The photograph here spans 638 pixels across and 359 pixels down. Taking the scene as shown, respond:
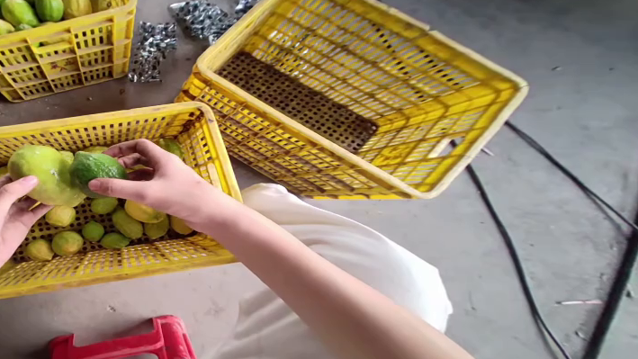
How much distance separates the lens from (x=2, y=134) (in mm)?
269

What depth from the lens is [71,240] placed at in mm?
436

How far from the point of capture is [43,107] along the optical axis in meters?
0.490

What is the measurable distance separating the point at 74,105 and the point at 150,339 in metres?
0.734

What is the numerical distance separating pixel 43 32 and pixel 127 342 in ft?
2.634

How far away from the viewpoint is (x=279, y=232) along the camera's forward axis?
8.97 inches

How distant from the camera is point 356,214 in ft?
3.030

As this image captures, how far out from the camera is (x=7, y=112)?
0.436m

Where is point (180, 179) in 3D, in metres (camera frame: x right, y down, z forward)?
(-0.084, 0.000, 0.205)

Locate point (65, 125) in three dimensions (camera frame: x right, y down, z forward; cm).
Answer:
(-33.7, -12.1, 33.1)

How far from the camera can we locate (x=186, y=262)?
41.8 centimetres

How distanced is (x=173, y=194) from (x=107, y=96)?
0.618 metres

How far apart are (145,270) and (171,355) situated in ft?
0.915

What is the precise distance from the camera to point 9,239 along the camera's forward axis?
16.1 centimetres

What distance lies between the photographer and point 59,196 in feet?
0.622

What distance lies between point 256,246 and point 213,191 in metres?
0.059

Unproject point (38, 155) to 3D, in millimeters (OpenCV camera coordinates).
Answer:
(-218, -32, 177)
